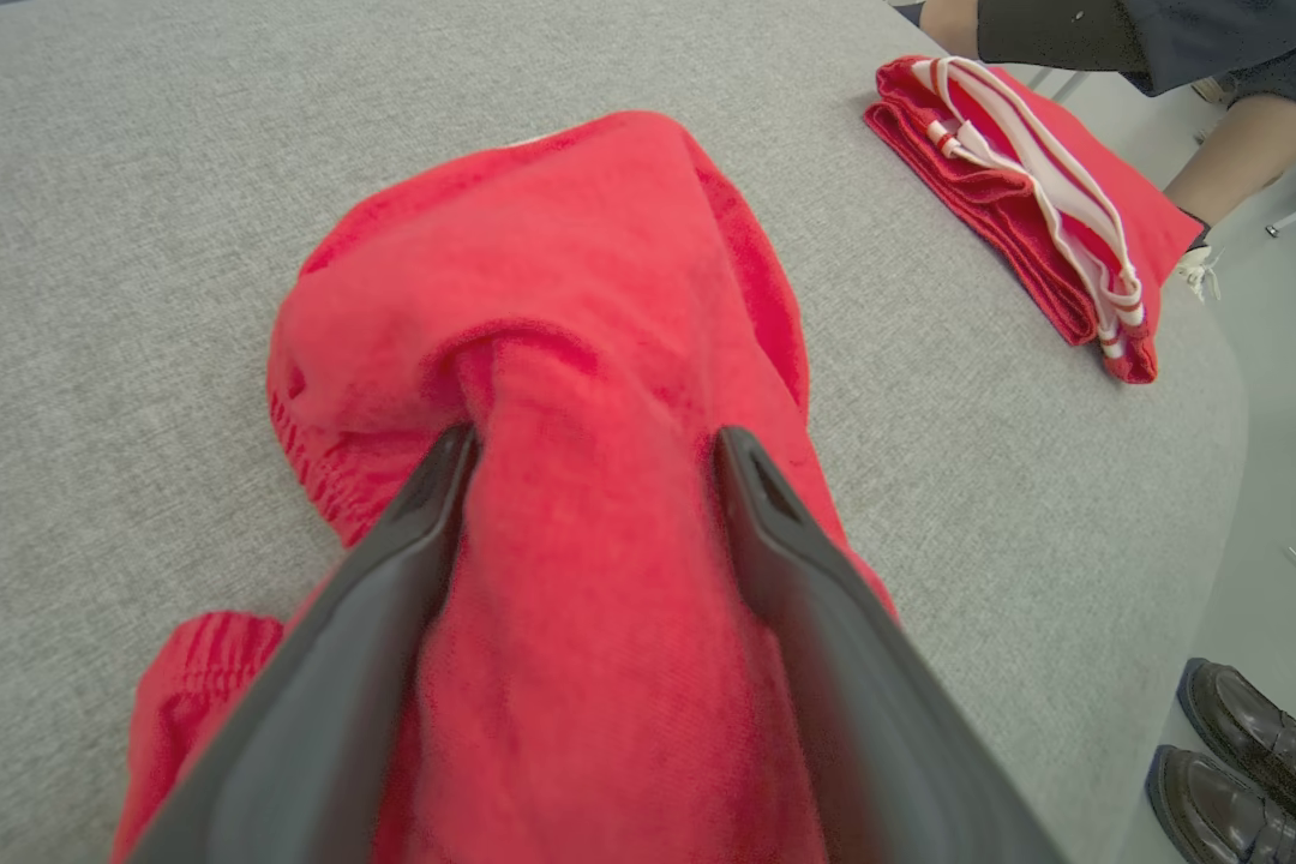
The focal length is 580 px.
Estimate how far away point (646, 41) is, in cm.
27.5
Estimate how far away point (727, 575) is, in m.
0.088
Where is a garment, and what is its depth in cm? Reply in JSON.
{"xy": [1092, 235], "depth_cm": 25.6}
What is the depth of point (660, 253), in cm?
11.0
